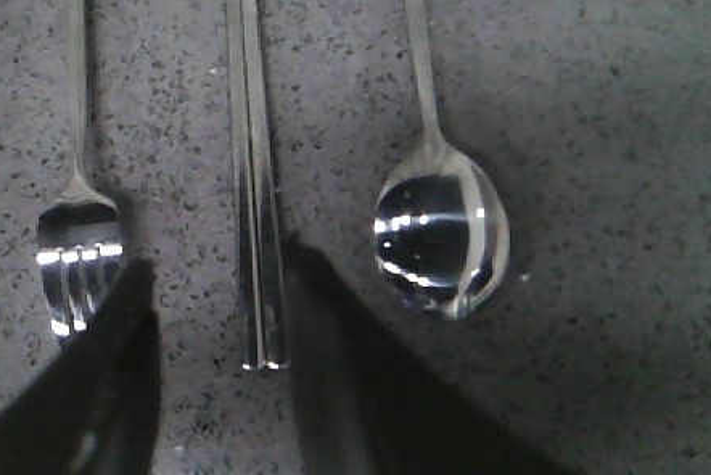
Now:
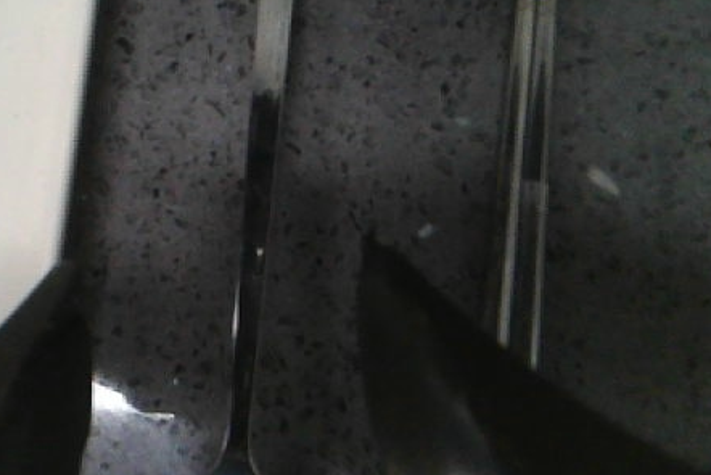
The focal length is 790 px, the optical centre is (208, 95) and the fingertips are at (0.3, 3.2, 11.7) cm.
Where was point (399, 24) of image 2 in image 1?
out of view
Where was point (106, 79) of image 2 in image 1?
out of view
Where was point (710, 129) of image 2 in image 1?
out of view
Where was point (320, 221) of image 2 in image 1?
[124, 54]
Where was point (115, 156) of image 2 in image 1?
out of view
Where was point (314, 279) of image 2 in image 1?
[124, 88]
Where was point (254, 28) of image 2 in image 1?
out of view
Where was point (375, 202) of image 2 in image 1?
[157, 35]
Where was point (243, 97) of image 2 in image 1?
out of view
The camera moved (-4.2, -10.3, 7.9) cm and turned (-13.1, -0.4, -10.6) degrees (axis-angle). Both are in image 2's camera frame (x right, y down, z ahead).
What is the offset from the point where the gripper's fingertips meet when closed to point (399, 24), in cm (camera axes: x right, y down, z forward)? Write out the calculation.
Match in image 1: out of view, so can't triangulate
Depth by eye ≈ 17.4 cm
Right of the camera = (x − centre x) × depth ÷ focal length = (399 − 208) × 17.4 ÷ 790 = 4.2 cm
Down from the camera = (y − centre y) × depth ÷ focal length = (24 − 95) × 17.4 ÷ 790 = -1.6 cm
From the fingertips = (right, down, depth) − fingertips = (4.2, -1.6, 17.4) − (0.3, 3.2, 11.7) = (3.9, -4.8, 5.7) cm
If I closed now, would that point be between the fingertips? no
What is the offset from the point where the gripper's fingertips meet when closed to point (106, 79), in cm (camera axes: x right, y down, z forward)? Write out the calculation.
Match in image 1: out of view, so can't triangulate
Depth by eye ≈ 17.6 cm
Right of the camera = (x − centre x) × depth ÷ focal length = (106 − 208) × 17.6 ÷ 790 = -2.3 cm
Down from the camera = (y − centre y) × depth ÷ focal length = (79 − 95) × 17.6 ÷ 790 = -0.4 cm
From the fingertips = (right, down, depth) − fingertips = (-2.3, -0.4, 17.6) − (0.3, 3.2, 11.7) = (-2.6, -3.6, 5.9) cm
If I closed now, would that point be between the fingertips? no
